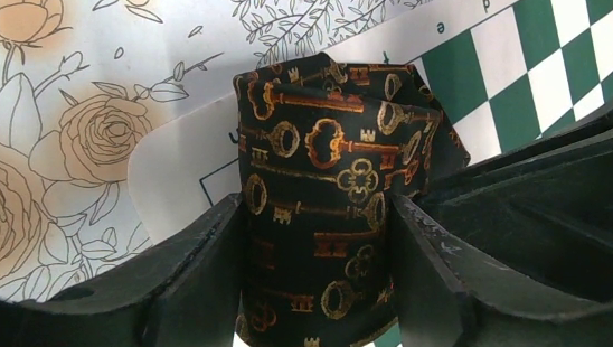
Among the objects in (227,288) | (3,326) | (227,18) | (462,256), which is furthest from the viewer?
(227,18)

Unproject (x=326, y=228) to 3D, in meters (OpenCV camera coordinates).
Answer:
(0.005, 0.014, 0.121)

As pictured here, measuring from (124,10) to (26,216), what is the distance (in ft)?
0.211

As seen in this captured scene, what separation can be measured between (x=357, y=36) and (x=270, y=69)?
2.05 inches

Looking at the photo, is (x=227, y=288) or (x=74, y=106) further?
(x=74, y=106)

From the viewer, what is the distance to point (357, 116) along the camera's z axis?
11.7 cm

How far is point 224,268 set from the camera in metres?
0.111

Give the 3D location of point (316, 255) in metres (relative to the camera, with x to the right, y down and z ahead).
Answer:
(0.003, 0.021, 0.123)

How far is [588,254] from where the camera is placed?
0.141 m

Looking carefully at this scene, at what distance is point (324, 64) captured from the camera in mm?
173

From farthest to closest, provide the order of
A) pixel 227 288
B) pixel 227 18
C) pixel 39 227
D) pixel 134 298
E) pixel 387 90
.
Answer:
1. pixel 387 90
2. pixel 227 18
3. pixel 39 227
4. pixel 227 288
5. pixel 134 298

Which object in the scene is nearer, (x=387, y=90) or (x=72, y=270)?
(x=72, y=270)

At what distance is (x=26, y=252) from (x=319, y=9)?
0.406 feet

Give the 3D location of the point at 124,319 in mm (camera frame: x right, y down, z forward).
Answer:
(-21, 17, 58)

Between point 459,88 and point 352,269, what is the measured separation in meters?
0.132

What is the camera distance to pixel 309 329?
0.415ft

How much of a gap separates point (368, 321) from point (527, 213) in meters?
0.061

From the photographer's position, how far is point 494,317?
0.057 metres

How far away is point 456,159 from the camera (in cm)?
22.1

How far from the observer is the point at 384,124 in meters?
0.121

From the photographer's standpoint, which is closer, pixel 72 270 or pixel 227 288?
pixel 227 288

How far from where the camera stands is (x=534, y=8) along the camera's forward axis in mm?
251

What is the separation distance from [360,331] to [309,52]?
10.0 centimetres
